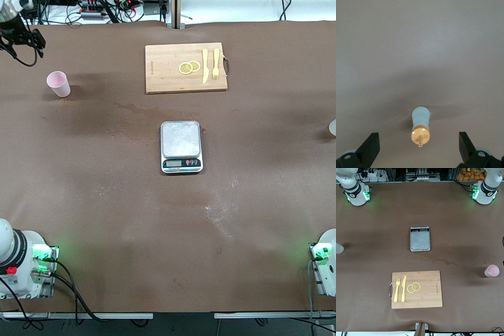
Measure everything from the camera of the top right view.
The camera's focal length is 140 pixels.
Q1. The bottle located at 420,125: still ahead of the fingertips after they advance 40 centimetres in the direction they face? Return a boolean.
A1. false

